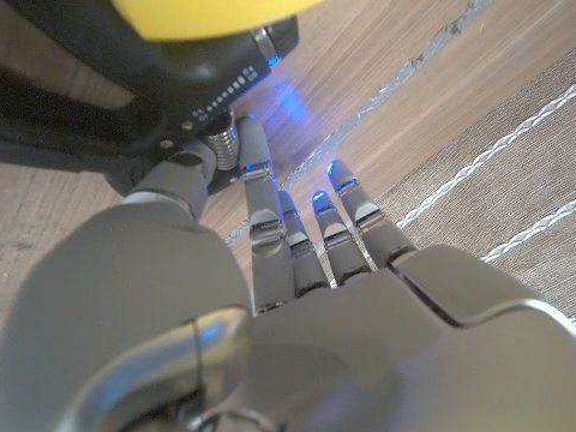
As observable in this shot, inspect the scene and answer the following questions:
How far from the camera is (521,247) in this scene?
33.5 centimetres

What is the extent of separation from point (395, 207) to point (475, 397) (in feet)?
1.047

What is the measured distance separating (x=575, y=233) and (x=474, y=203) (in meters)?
0.112

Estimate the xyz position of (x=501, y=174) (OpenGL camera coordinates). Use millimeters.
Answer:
(297, 53, -354)

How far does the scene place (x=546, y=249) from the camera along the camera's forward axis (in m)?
0.320

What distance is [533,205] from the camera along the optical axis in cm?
33.1

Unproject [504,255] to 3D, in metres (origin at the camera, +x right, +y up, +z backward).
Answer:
(0.297, -0.049, -0.346)

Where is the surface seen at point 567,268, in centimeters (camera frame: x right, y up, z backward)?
(34.7, -6.0, -30.8)

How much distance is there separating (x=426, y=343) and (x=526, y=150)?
41.8cm

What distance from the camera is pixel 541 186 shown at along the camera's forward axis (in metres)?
0.327

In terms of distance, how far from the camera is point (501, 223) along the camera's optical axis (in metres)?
0.350

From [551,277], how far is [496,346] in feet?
1.302

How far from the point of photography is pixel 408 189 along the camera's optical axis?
308 mm

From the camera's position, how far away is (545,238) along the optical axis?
0.321m

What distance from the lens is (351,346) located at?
2.33 inches

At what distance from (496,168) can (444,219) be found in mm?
91

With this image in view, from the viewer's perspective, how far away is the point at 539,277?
32.3cm
